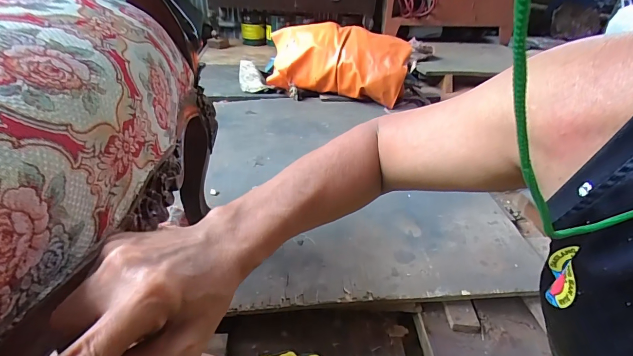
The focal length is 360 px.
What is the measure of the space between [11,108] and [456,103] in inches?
12.71

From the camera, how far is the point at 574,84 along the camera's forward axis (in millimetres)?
222

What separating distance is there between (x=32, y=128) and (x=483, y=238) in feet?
2.546

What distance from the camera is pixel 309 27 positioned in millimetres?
1490

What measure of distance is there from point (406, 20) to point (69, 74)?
268.4cm

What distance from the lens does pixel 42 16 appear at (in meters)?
0.322

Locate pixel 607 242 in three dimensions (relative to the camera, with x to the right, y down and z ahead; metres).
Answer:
(0.167, 0.037, 0.207)

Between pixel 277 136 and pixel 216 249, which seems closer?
pixel 216 249

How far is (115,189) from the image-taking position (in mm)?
289

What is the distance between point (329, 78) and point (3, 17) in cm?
119.5

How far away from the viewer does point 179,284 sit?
8.38 inches

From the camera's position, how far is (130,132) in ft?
1.013

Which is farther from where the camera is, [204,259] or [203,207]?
[203,207]

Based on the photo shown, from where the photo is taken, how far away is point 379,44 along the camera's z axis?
1327 millimetres

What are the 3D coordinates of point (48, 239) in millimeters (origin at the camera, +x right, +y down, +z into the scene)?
(-168, 39, 227)

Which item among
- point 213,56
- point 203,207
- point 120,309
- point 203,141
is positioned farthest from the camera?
point 213,56

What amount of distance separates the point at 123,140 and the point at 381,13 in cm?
264.9

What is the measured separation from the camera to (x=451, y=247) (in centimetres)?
74.3

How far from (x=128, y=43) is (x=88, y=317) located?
0.275 meters

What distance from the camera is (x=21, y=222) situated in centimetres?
20.6

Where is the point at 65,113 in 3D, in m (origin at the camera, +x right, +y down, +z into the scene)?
(-0.175, -0.045, 0.251)

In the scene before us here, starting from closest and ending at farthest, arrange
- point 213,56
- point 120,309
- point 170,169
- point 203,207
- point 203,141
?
point 120,309 < point 170,169 < point 203,141 < point 203,207 < point 213,56

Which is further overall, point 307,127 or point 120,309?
point 307,127
